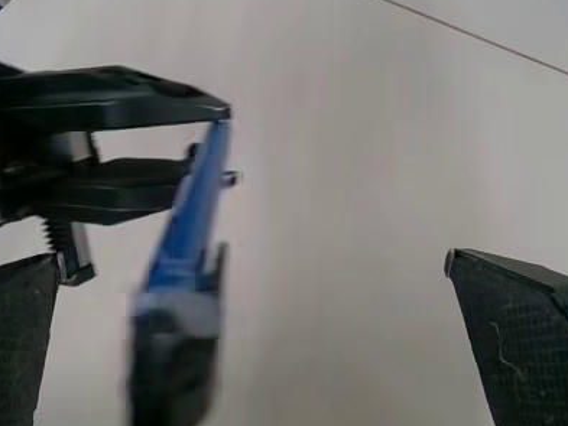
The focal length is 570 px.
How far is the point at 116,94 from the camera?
15.3cm

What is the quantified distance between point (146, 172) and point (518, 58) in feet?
0.758

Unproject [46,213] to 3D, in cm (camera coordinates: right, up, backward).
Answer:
(-7.4, 0.0, -17.1)

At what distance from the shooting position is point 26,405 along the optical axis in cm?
8.0

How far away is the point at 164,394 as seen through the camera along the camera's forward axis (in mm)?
86

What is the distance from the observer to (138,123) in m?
0.155

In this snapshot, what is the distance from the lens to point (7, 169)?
0.165 meters

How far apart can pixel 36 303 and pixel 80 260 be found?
0.403ft

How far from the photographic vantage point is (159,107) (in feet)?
0.504

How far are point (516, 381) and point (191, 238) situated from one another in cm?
5.8

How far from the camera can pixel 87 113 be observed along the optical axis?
156mm

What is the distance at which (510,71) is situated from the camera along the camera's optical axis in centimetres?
31.1

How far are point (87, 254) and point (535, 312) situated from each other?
0.550 ft

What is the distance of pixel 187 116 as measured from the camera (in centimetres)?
15.6

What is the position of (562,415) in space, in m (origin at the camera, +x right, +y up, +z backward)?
(0.034, -0.025, -0.072)

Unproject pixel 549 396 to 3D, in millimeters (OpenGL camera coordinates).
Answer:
(33, -23, -75)
